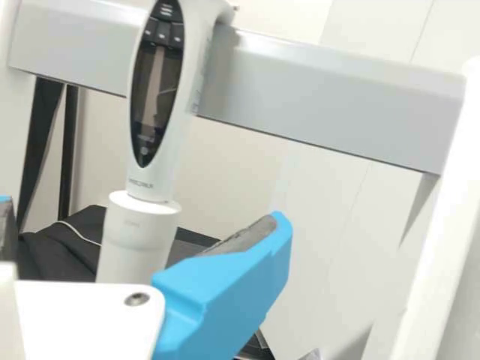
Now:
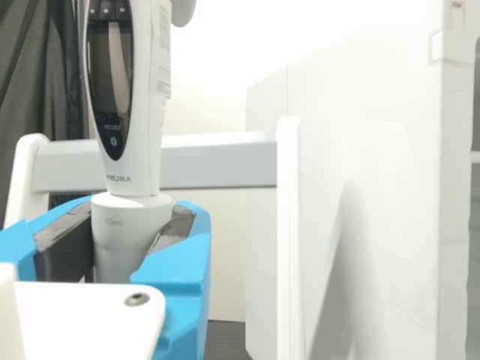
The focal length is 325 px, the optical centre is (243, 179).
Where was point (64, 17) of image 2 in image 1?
out of view
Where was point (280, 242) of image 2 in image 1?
[423, 271]
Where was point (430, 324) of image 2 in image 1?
out of view
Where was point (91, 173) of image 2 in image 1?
[116, 64]
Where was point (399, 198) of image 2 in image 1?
out of view
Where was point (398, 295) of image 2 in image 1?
out of view
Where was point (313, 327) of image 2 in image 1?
[360, 330]
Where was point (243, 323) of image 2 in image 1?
hidden
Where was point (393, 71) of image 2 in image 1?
out of view
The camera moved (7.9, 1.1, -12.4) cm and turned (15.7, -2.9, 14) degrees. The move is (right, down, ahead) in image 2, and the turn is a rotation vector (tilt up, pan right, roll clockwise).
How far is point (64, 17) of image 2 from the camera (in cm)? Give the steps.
In image 1: out of view, so can't triangulate
Depth by eye ≈ 115.2 cm
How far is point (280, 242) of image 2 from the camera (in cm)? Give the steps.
In image 1: (423, 271)
Lens distortion: small
Without the rotation = (423, 271) rotated by (-15.7, 2.9, -14) degrees = (497, 324)
Disparity in x = 497 - 280 = 217 px
Pixels from centre = 497 - 243 = 254 px
Depth = (focal length · move right - pixels from centre · move ahead) / disparity = (325 · 7.9 - 254 · (-12.4)) / 217 = (2567.5 - (-3149.6)) / 217 = 5717.1 / 217 = 26.3 cm
